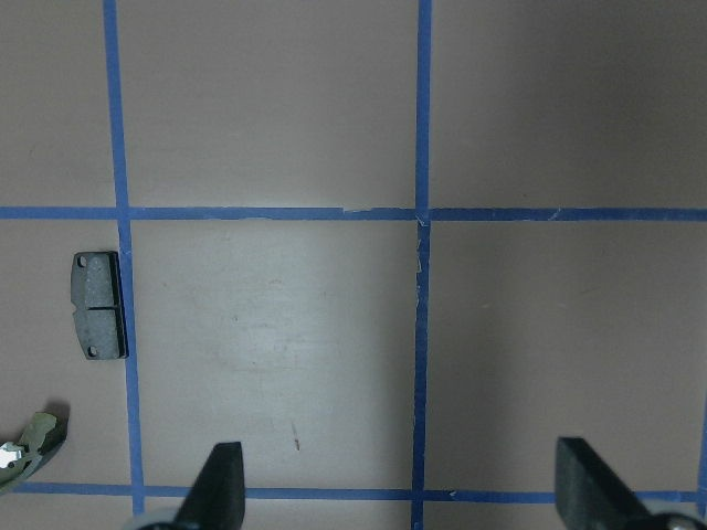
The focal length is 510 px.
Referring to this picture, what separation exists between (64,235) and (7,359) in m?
0.119

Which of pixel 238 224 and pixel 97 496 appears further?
pixel 97 496

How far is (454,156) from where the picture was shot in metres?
0.402

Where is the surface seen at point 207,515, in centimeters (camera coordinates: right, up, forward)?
(-3.2, -5.4, 11.1)

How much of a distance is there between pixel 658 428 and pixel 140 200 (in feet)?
1.531

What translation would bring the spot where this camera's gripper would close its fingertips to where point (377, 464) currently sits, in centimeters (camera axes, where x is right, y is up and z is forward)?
(0.5, -11.1, 27.7)

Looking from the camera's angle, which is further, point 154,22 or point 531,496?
point 531,496

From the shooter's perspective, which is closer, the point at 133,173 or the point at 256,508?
the point at 133,173

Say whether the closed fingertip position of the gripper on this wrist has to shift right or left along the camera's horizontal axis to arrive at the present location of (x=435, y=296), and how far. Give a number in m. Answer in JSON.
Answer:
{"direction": "right", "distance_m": 0.052}

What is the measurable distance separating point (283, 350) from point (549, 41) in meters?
0.320

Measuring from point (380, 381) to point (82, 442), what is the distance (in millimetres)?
262

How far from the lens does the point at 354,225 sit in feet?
1.346

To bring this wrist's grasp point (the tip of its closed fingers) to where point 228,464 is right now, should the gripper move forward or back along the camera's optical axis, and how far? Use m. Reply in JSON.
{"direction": "back", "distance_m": 0.029}

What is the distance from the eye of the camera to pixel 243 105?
400 mm

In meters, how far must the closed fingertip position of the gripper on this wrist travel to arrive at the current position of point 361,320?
0.261

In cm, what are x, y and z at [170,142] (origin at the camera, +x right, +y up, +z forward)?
(-14.7, 9.8, 40.5)

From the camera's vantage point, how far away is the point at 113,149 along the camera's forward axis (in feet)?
1.333

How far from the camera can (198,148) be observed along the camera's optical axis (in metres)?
0.405

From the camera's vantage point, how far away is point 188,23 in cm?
39.3

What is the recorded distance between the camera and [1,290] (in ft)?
1.388

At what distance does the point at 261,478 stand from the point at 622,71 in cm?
44.1

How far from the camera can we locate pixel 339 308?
0.419 m

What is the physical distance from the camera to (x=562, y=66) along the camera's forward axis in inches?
15.39

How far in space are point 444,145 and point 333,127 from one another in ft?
0.290

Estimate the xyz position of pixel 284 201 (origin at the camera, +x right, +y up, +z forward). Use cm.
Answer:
(-5.7, 5.2, 40.9)
